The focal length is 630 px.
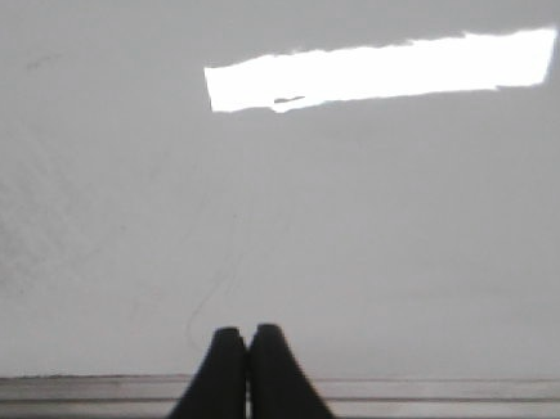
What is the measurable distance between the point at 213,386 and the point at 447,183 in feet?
0.718

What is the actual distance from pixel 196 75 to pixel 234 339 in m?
0.233

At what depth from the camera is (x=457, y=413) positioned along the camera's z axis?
259 millimetres

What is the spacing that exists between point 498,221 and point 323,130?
0.088 metres

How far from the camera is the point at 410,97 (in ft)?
0.980

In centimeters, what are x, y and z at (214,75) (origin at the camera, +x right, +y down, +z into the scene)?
(-3.3, -6.8, 31.5)

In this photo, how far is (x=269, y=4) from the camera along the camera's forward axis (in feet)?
1.046

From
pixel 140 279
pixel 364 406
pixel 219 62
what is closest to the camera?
pixel 364 406

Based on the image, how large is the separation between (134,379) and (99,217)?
0.080 meters

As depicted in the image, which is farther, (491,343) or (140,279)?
(140,279)

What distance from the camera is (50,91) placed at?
12.84 inches

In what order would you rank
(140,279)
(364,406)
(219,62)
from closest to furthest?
(364,406), (140,279), (219,62)

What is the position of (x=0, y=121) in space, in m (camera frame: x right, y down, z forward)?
(-0.147, -0.046, 0.326)

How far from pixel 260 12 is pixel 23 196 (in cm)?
15.2

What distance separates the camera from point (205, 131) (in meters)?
0.309

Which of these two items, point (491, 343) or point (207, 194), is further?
point (207, 194)

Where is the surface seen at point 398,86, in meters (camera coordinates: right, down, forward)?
(0.056, -0.058, 0.301)

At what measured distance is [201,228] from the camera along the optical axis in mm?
298

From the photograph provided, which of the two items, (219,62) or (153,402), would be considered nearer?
(153,402)

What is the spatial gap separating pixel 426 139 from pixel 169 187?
0.406 ft

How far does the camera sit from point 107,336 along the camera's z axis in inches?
11.38

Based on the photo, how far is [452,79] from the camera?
0.977 ft

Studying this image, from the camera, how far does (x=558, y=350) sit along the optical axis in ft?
0.876
